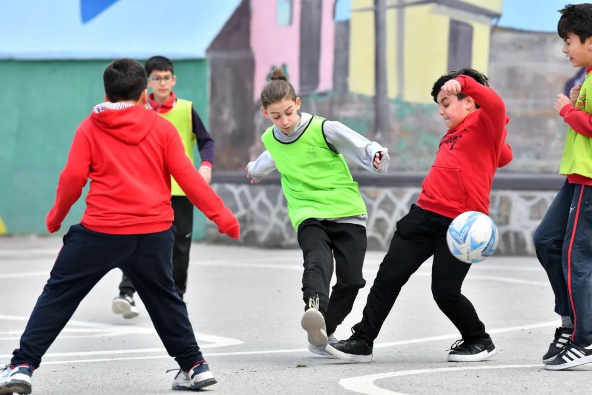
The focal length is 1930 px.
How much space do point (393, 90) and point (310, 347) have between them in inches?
563

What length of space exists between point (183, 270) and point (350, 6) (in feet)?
35.8

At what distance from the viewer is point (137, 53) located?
1118 inches

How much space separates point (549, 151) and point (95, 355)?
1376cm

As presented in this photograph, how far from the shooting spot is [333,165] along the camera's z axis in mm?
12000

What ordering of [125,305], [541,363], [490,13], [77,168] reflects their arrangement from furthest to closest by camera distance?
[490,13] > [125,305] > [541,363] > [77,168]

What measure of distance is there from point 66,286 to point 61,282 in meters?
0.04

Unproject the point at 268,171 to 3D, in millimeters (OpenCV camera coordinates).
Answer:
(-186, -173, 12844)

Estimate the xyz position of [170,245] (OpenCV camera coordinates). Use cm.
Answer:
(-62, 24, 958)

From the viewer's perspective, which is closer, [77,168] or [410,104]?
[77,168]

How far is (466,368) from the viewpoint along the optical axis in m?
10.6

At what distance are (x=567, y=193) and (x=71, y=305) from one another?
2.99 metres

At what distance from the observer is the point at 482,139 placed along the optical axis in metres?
11.2

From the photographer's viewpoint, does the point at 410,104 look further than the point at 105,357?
Yes

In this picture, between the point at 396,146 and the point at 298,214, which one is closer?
the point at 298,214

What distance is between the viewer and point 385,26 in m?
26.0

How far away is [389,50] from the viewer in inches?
1024

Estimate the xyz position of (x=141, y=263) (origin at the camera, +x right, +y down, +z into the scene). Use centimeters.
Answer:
(-75, 32, 936)

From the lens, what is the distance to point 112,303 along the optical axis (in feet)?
54.8

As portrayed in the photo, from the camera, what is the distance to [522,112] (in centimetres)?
2553

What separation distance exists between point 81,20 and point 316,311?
19.2 metres

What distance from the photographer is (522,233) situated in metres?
25.5

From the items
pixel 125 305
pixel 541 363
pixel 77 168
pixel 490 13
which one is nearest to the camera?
pixel 77 168
